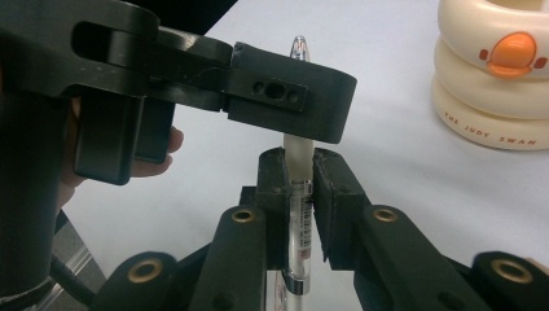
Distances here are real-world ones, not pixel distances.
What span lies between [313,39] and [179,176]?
22.2 centimetres

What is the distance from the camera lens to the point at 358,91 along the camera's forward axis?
0.27 meters

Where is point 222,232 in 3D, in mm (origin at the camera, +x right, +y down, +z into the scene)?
(-11, 17, 62)

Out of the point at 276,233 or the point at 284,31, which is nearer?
the point at 276,233

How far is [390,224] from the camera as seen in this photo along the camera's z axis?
2.59 inches

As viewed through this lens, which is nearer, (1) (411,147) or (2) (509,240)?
(2) (509,240)

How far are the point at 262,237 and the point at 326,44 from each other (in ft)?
1.00

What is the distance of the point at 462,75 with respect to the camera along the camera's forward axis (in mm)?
164

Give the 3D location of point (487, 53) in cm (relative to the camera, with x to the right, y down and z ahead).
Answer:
(10.6, -5.0, 13.9)

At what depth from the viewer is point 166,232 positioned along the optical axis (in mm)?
261

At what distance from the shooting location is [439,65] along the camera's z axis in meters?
0.18

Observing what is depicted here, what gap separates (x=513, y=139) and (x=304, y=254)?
0.17 meters

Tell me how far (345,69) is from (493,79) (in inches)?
6.08

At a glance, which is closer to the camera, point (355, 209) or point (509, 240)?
point (355, 209)

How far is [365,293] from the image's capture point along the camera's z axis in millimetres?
65

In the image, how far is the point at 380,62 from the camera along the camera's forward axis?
278 mm

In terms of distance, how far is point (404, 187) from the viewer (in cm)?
20.3
